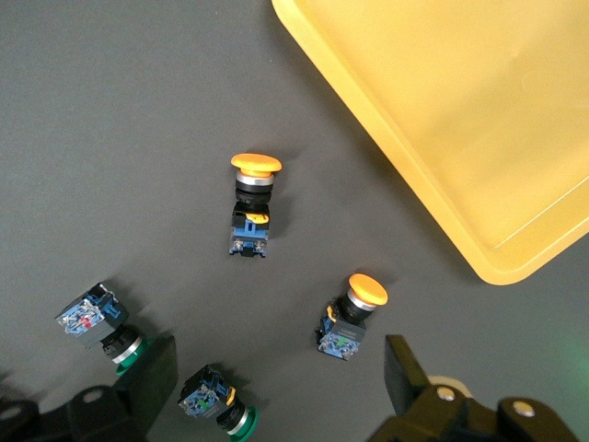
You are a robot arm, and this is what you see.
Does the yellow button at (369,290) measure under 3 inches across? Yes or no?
Yes.

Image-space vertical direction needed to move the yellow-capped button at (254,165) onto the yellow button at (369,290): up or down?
Down.

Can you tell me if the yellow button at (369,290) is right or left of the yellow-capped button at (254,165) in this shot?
Right.

